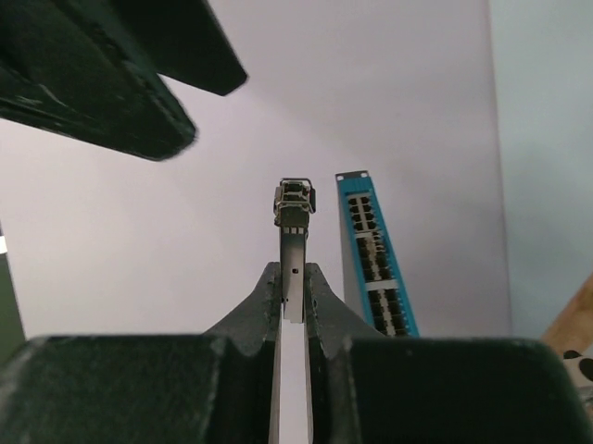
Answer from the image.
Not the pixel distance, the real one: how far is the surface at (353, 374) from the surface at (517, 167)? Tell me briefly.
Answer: Best guess: 63.9 cm.
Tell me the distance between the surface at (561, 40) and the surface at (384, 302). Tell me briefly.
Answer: Around 40.3 cm.
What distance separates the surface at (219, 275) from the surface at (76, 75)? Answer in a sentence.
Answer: It comes to 61.5 cm.
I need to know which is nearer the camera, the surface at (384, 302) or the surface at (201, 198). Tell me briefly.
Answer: The surface at (384, 302), I think.
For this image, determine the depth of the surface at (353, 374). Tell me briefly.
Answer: 3.3 cm or so.
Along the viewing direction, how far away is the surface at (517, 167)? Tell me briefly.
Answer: 56.5 cm from the camera.
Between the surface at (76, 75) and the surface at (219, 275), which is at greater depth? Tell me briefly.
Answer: The surface at (219, 275), I'd say.
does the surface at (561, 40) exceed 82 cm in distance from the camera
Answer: no
